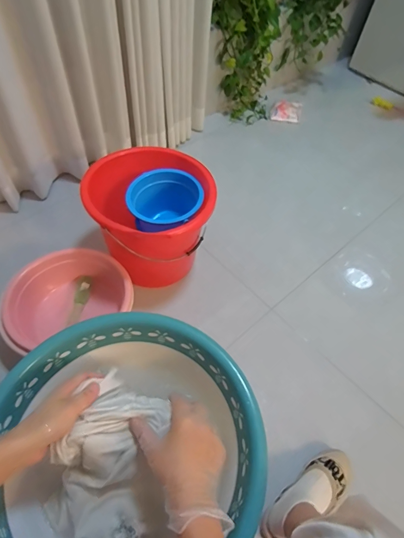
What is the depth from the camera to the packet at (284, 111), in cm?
162.3
